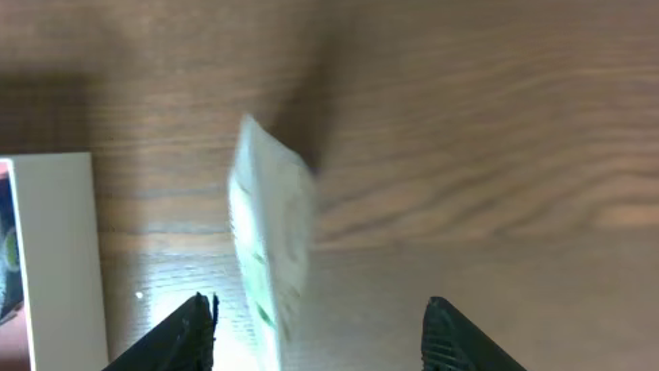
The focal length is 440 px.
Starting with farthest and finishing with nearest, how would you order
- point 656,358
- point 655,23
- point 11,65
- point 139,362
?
point 656,358 > point 655,23 > point 11,65 > point 139,362

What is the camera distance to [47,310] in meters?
0.234

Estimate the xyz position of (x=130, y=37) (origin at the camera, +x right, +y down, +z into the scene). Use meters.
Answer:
(-0.138, -0.103, 0.296)

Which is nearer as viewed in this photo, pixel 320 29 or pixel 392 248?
pixel 320 29

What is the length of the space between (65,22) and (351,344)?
30.9cm

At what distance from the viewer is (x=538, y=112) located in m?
0.332

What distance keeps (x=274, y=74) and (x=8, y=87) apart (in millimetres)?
183

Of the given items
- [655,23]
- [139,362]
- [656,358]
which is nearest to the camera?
[139,362]

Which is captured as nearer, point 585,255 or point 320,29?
point 320,29

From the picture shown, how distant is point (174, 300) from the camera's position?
1.043 feet

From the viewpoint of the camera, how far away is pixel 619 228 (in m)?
0.349

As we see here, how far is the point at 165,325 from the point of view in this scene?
0.077 m

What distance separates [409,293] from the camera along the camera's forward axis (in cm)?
33.6

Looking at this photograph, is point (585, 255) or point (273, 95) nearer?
point (273, 95)

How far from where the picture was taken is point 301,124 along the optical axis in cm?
31.4

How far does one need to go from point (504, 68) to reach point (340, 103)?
0.125 meters

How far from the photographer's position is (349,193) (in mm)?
323

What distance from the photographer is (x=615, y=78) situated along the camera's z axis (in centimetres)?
33.5

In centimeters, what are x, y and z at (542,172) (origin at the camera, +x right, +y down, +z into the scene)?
(16.2, -1.0, 33.7)

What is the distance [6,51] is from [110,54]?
6.9 centimetres

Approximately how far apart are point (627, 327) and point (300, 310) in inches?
10.34

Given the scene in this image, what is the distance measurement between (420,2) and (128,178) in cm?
24.4

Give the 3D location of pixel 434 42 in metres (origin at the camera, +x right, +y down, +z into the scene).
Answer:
(0.076, -0.104, 0.318)
